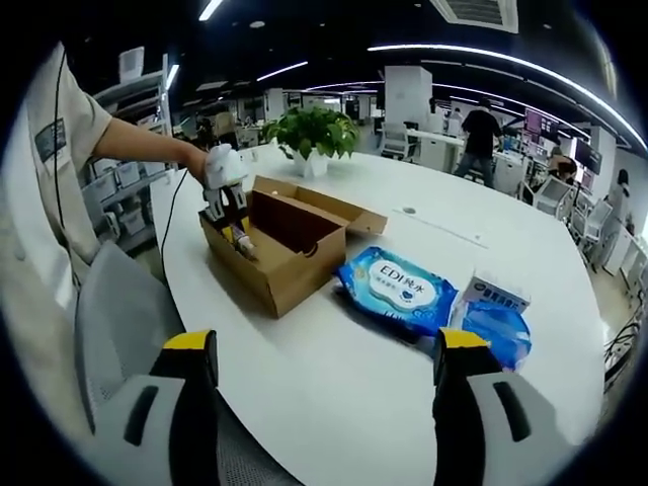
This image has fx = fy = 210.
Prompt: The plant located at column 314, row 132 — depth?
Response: 0.711 m.

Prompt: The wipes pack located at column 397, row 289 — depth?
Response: 0.287 m.

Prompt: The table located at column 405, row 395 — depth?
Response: 0.189 m.

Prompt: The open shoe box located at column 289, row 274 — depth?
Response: 0.276 m.

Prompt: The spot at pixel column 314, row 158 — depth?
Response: 0.803 m.

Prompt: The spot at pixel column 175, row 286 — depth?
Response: 0.348 m.

